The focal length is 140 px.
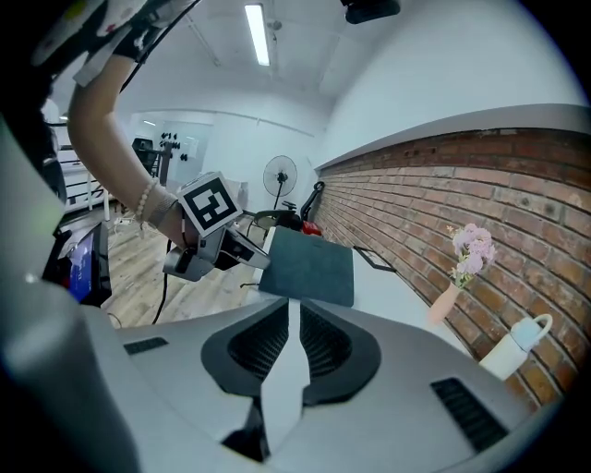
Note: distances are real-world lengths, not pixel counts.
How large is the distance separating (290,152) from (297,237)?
3.031 meters

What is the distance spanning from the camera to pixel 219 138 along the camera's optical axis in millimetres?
2549

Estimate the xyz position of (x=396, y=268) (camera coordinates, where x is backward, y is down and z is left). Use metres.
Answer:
(-0.589, 0.176, -0.493)

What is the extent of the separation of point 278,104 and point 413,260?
3.577m

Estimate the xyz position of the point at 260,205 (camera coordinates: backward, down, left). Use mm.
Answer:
(-3089, -615, 797)

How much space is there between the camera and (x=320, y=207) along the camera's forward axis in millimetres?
2170

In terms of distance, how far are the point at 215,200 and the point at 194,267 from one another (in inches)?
4.39

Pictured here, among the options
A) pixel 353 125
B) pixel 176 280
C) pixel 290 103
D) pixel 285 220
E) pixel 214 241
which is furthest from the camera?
pixel 290 103

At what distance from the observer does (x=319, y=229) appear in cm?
190.4

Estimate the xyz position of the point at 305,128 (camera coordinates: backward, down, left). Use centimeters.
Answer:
(-263.2, -225.6, -20.0)

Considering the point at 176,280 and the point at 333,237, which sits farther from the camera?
the point at 333,237

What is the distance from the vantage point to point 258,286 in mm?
271

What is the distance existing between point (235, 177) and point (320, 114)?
7.847ft

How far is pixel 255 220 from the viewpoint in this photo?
5.742 feet

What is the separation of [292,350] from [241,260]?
0.166 meters

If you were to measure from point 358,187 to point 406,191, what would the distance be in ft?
1.855

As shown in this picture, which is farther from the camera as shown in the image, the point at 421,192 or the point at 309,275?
the point at 421,192

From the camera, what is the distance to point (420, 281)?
0.444m

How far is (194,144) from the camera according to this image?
2.592 m

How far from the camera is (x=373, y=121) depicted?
822 mm

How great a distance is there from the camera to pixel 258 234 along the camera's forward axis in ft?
8.056

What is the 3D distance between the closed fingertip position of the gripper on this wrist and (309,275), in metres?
0.187

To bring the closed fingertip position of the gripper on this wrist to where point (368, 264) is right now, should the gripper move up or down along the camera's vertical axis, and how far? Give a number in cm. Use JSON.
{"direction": "down", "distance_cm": 9.3}

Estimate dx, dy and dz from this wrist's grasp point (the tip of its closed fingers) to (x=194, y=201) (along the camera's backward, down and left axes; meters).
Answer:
(-0.048, -0.092, 0.123)

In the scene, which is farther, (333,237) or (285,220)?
(285,220)

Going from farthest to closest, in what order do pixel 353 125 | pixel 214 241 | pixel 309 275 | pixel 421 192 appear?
pixel 353 125, pixel 421 192, pixel 309 275, pixel 214 241

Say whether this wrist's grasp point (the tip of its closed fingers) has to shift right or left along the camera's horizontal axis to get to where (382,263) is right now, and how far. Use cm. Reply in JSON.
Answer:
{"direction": "right", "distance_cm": 43.5}
